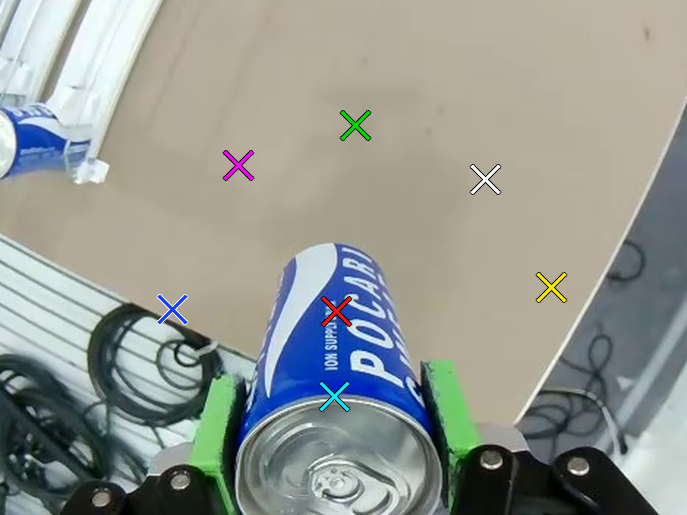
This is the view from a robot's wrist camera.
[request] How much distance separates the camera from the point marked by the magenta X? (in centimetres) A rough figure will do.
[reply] 46
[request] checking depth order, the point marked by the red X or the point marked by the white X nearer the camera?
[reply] point marked by the red X
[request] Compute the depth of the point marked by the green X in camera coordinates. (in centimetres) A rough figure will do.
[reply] 45
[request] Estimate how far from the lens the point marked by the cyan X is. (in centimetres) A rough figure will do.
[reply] 11
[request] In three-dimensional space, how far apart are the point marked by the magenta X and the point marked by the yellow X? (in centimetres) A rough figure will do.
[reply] 32
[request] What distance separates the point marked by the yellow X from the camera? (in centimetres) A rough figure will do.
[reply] 49
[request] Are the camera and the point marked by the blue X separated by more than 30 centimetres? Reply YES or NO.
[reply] YES.
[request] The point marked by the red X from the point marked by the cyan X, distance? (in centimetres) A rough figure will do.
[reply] 4
